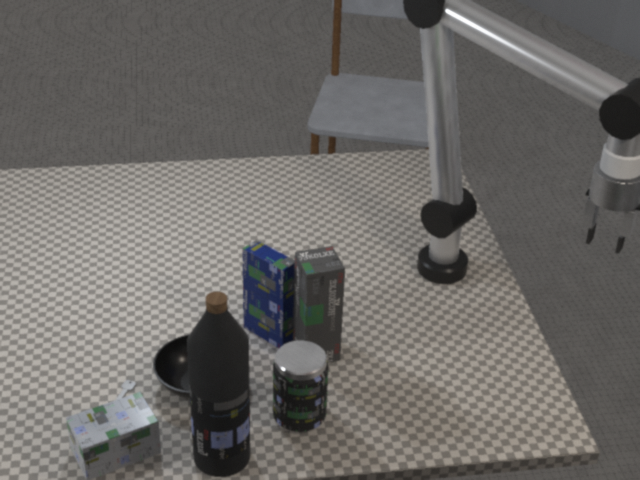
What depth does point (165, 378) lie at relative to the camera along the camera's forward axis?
172.3 cm

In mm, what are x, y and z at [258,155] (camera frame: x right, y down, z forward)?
(-245, -336, 4135)

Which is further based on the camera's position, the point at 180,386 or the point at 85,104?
the point at 85,104

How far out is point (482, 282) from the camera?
1.992 metres

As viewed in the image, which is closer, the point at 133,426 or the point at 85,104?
the point at 133,426

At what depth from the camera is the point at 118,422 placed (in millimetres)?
1566

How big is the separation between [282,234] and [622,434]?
1.369 metres

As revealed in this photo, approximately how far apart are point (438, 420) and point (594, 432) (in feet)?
4.612

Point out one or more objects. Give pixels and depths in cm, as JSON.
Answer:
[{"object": "box", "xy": [268, 293], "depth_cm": 176.8}]

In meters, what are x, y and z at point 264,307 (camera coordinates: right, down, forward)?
(-0.096, 0.116, 1.793)

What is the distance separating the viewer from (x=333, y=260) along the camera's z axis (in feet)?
5.571

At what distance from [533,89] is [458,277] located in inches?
113.72

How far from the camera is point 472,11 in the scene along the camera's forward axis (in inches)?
66.78

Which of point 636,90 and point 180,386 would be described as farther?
point 180,386

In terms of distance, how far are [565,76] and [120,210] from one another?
980mm

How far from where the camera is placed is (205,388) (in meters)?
1.473

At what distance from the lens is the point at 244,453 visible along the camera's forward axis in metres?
1.573

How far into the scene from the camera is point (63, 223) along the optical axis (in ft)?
6.929
